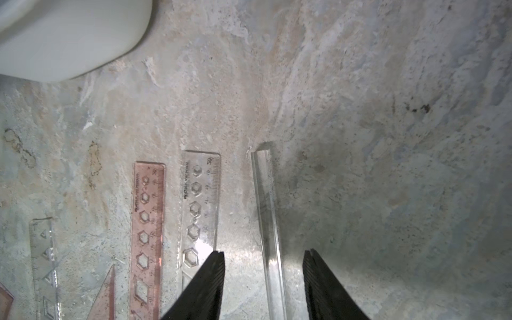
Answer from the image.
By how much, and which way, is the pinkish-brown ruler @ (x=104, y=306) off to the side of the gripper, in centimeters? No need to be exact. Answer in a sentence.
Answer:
Measured sideways from the fingers, the position of the pinkish-brown ruler @ (x=104, y=306) is 14 cm left.
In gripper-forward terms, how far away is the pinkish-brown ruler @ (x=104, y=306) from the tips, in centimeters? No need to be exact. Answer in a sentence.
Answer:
The fingertips would come level with the pinkish-brown ruler @ (x=104, y=306) after a forward move of 3 cm.
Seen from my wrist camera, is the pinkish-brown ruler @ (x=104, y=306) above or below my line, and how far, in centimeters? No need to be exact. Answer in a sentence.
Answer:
The up/down move of the end effector in its own frame that lines it up with the pinkish-brown ruler @ (x=104, y=306) is 10 cm down.
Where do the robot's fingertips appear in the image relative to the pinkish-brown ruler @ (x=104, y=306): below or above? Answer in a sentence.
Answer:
The robot's fingertips appear above the pinkish-brown ruler @ (x=104, y=306) in the image.
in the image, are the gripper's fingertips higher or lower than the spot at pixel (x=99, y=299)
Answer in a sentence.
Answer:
In the image, the gripper's fingertips appear higher than the spot at pixel (x=99, y=299).
